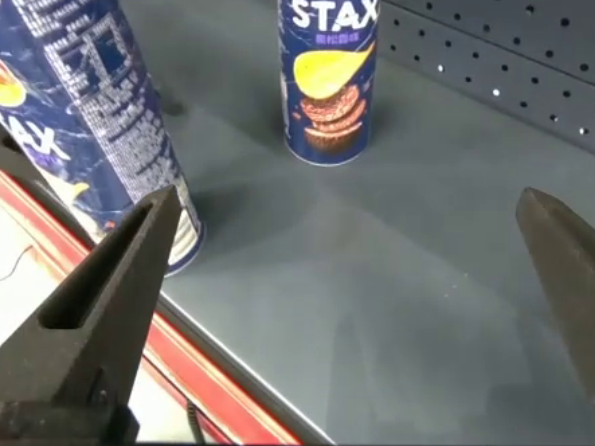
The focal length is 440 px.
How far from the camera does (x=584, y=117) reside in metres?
0.31

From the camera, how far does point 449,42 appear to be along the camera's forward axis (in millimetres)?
345

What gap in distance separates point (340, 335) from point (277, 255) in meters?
0.06

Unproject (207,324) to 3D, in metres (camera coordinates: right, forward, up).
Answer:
(-0.051, 0.252, -0.057)

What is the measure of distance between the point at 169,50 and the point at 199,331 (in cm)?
28.2

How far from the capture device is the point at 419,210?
0.29 m

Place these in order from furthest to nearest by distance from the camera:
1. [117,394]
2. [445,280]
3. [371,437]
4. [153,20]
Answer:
1. [153,20]
2. [445,280]
3. [371,437]
4. [117,394]

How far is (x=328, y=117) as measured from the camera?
0.923 feet

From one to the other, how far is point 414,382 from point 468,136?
0.20 m

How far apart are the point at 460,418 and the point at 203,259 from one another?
169 mm

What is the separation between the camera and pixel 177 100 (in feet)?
1.22

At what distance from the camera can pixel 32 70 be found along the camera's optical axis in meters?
0.14

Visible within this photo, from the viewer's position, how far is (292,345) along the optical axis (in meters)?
0.24

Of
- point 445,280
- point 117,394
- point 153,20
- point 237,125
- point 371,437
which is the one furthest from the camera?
point 153,20

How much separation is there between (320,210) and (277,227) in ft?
0.10

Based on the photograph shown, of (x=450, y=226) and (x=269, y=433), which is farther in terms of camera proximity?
(x=450, y=226)

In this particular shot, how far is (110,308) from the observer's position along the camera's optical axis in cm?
8.4

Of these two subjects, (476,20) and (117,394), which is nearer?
(117,394)

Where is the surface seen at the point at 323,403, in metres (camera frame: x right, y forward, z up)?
(0.013, 0.225, -0.092)

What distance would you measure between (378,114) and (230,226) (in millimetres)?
150

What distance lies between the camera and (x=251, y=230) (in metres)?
0.29

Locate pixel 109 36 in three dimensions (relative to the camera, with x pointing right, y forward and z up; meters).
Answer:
(-0.065, 0.154, 0.065)

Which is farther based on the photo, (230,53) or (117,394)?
(230,53)
